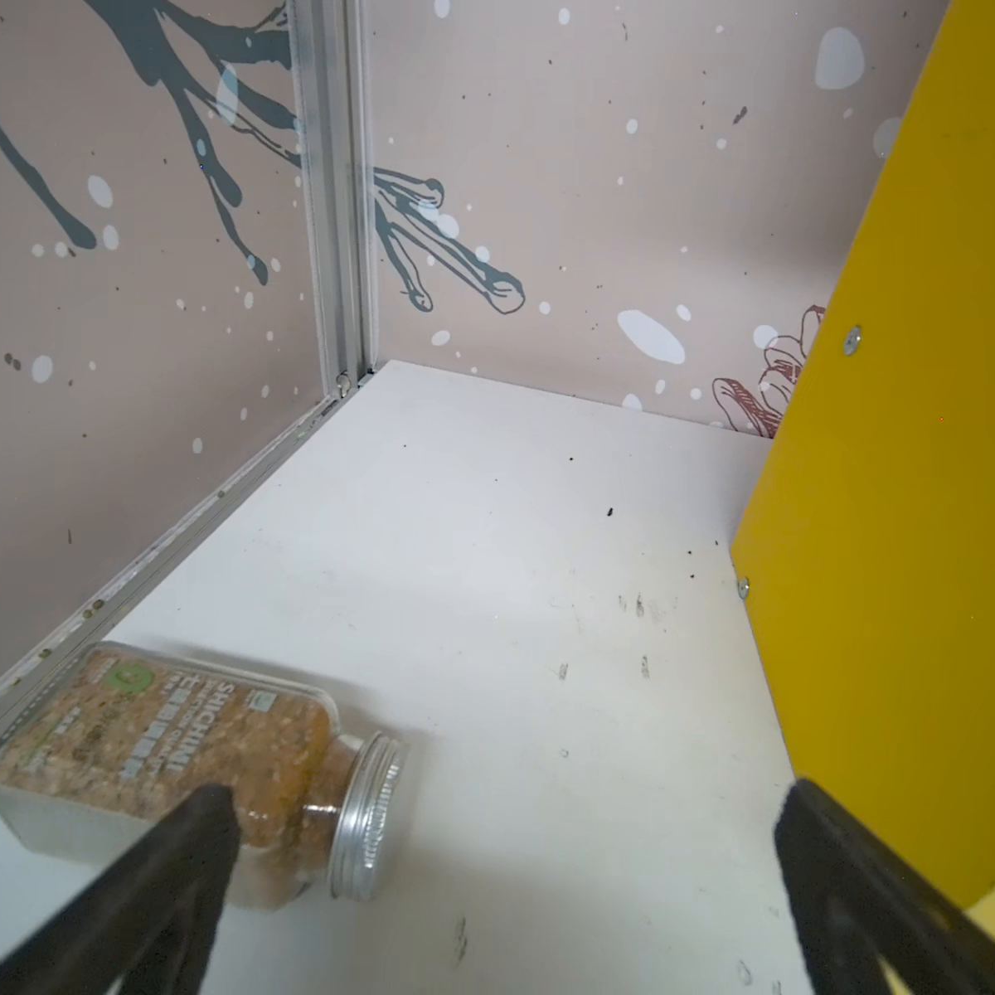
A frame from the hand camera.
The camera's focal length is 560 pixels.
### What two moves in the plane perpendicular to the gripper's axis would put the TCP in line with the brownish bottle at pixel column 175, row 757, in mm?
left: 92; down: 49

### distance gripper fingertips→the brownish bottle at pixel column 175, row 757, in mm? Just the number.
116

